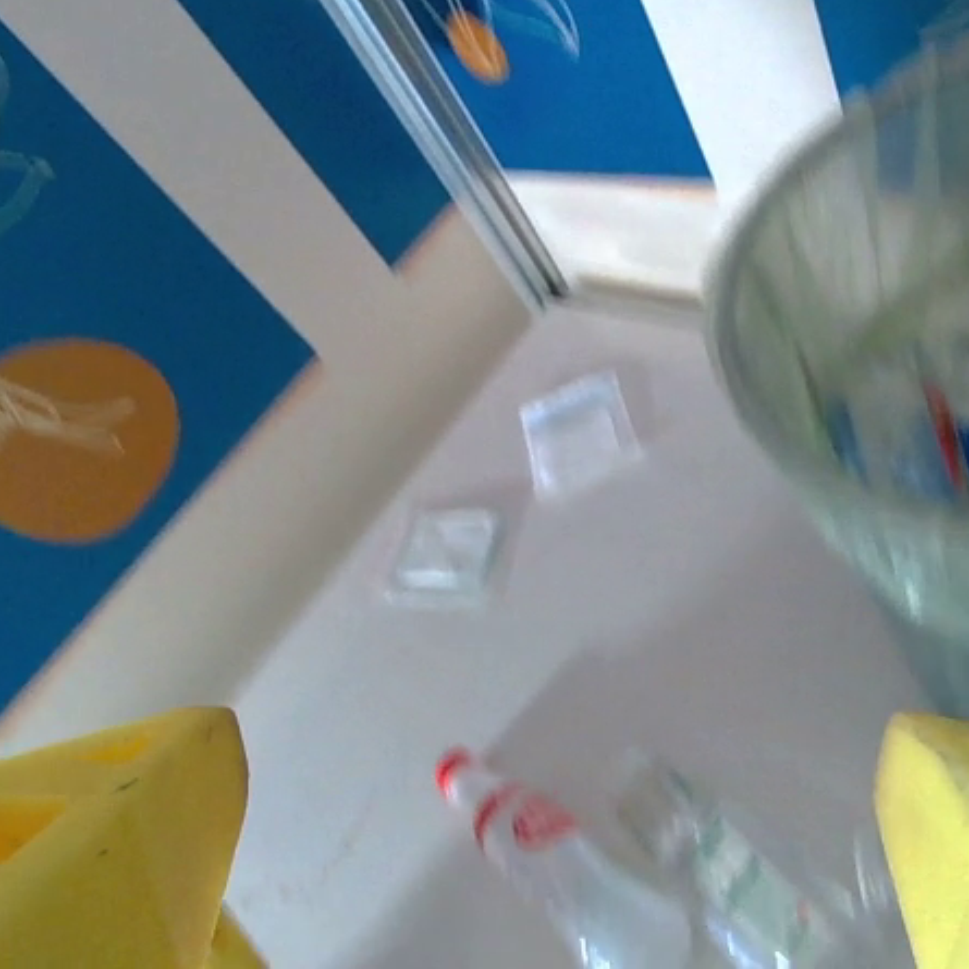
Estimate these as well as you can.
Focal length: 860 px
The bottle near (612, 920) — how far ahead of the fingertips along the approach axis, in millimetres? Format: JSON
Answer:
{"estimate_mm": 214}
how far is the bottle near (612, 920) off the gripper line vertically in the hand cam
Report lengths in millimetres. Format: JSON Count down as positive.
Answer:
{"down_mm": 343}
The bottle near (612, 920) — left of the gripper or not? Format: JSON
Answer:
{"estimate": false}
